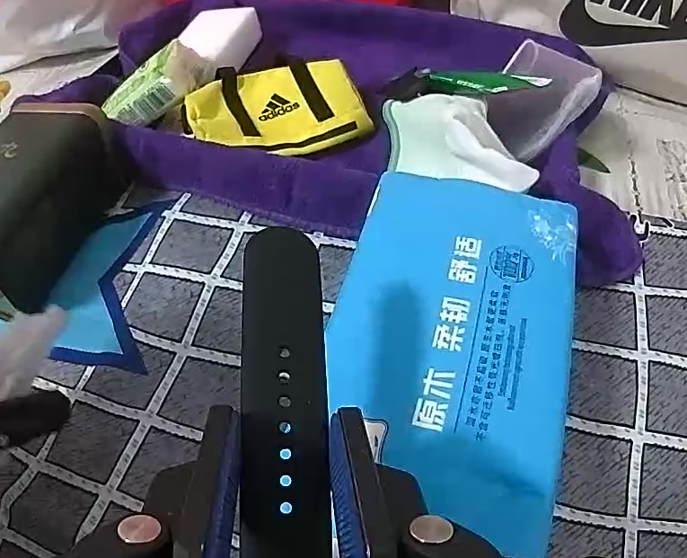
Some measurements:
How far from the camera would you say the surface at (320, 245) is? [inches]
Maybe 11.3 in.
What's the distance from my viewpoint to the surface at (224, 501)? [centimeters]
Its depth is about 8.7 cm.
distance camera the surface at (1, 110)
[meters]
I'd estimate 0.418 m.
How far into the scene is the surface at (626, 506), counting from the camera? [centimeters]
Close to 18.8 cm.
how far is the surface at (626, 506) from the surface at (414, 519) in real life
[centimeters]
About 16.0 cm, straight-line.
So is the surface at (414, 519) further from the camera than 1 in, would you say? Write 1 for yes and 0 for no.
1
